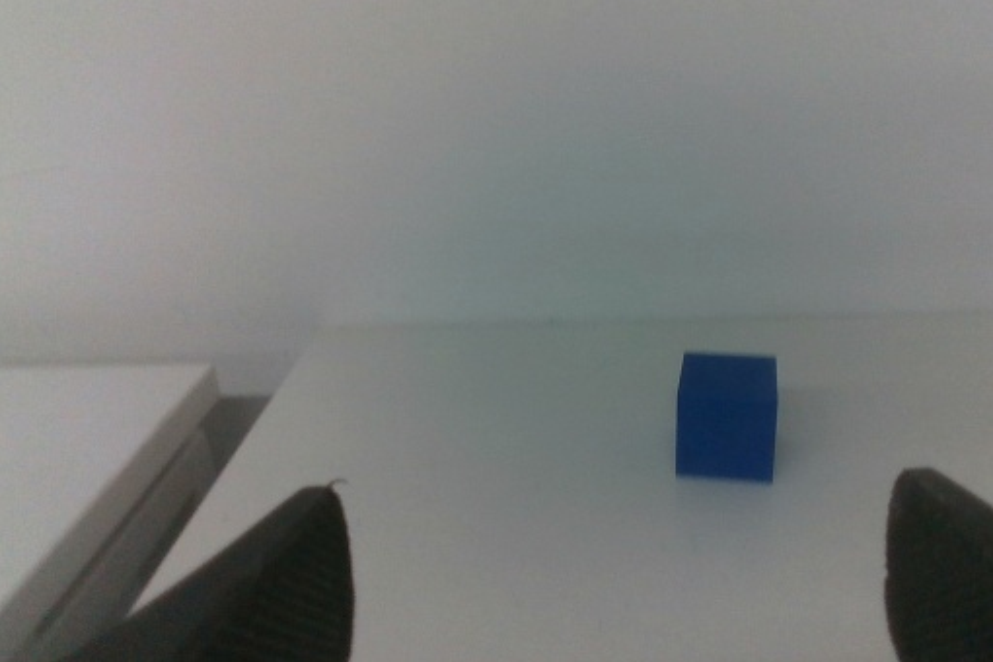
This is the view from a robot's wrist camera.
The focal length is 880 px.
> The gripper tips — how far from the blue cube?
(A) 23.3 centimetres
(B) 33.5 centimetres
(B)
